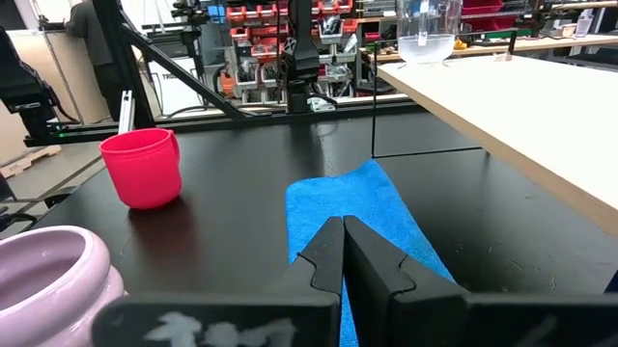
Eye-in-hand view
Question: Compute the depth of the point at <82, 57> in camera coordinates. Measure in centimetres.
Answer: Looking through the camera, the point at <82, 57> is about 346.0 centimetres away.

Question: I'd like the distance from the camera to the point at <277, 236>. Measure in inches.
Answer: The point at <277, 236> appears at a camera distance of 13.9 inches.

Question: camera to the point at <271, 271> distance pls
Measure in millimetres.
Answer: The z-distance from the camera to the point at <271, 271> is 306 millimetres.

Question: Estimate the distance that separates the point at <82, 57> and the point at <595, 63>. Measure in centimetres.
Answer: distance from the point at <82, 57> to the point at <595, 63> is roughly 519.1 centimetres

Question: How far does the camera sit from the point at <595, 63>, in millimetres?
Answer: The point at <595, 63> has a depth from the camera of 2821 millimetres.

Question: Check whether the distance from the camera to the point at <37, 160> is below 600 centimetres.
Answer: yes

